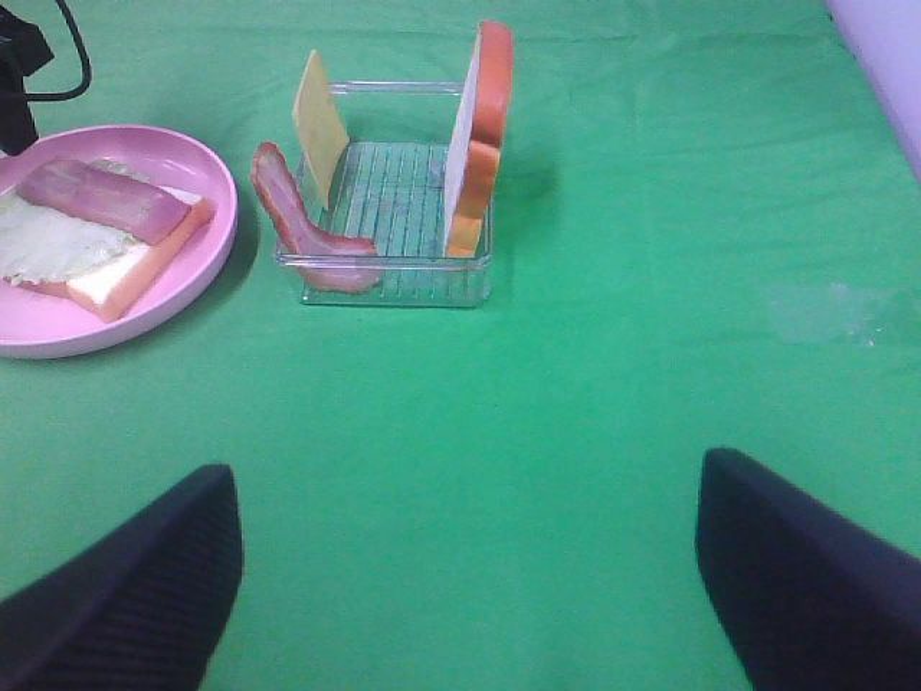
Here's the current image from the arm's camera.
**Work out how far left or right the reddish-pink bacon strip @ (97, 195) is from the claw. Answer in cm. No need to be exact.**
left 23 cm

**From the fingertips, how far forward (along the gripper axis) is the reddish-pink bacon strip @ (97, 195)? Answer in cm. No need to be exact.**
approx. 38 cm

